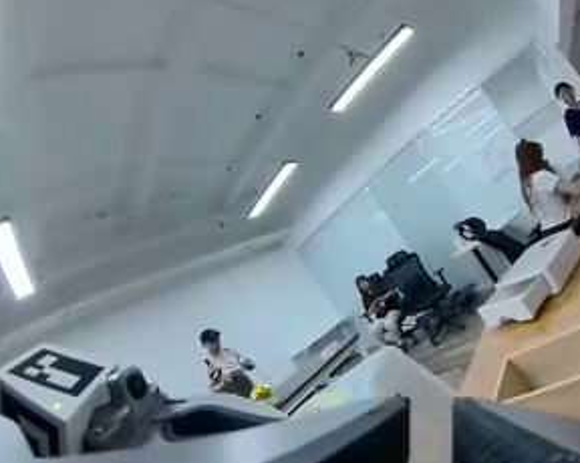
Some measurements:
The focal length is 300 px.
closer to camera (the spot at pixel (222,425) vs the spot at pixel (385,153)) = the spot at pixel (222,425)
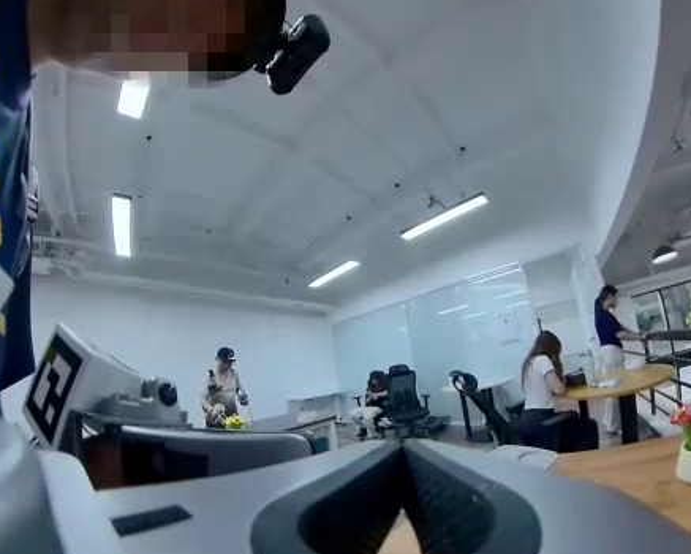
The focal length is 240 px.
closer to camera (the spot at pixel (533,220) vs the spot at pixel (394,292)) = the spot at pixel (533,220)
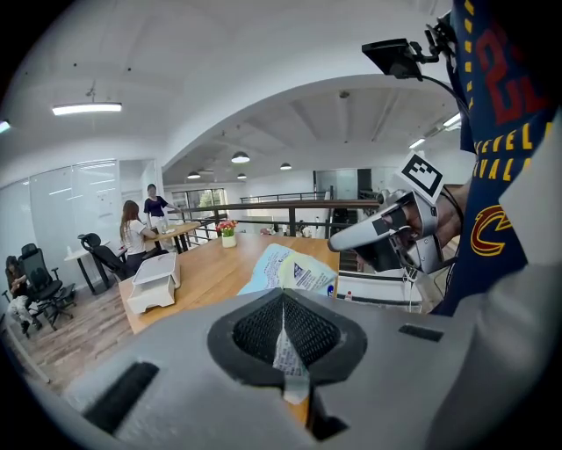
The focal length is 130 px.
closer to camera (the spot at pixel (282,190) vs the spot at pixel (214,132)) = the spot at pixel (214,132)
